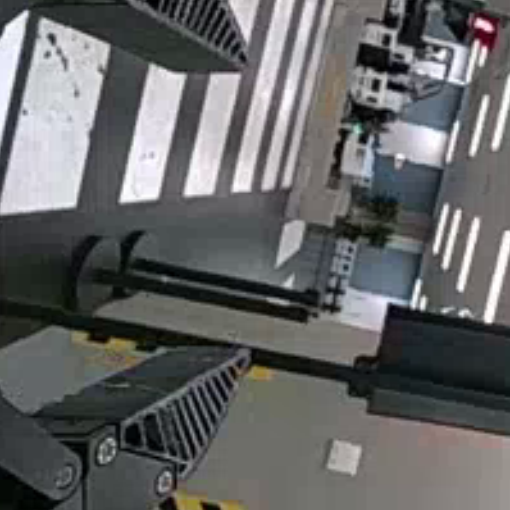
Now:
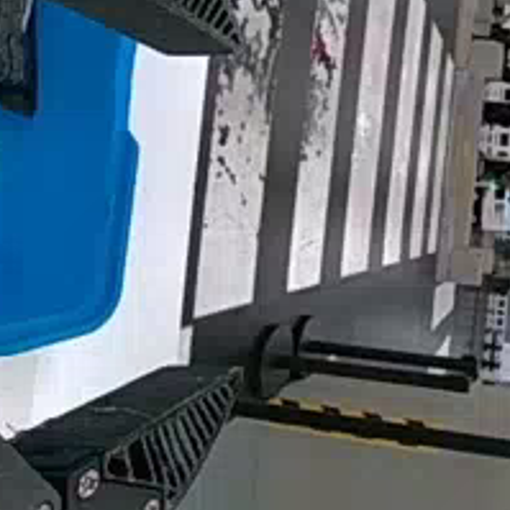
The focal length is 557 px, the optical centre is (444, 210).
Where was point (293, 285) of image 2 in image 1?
[127, 197]
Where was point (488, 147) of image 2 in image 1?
[358, 89]
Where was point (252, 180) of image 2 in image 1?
[89, 71]
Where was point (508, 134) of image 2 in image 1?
[380, 80]
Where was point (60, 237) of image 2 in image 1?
out of view
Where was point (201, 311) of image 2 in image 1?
[9, 208]
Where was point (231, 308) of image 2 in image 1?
[49, 211]
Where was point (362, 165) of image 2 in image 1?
[222, 81]
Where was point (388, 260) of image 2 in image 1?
[237, 187]
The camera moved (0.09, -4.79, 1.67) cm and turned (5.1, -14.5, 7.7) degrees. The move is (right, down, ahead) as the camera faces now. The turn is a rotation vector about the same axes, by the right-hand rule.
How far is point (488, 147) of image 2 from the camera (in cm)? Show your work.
In image 1: (358, 89)
Lens distortion: small
With the camera's turn undone = (358, 89) rotated by (-5.1, 14.5, -7.7) degrees = (488, 144)
Parallax in y = 144 - 147 = -3 px, too small to triangulate
Depth: about 922.8 cm
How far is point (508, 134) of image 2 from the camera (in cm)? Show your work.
In image 1: (380, 80)
Lens distortion: small
With the camera's turn undone = (380, 80) rotated by (-5.1, 14.5, -7.7) degrees = (508, 132)
Parallax in y = 132 - 134 = -2 px, too small to triangulate
Depth: about 926.1 cm
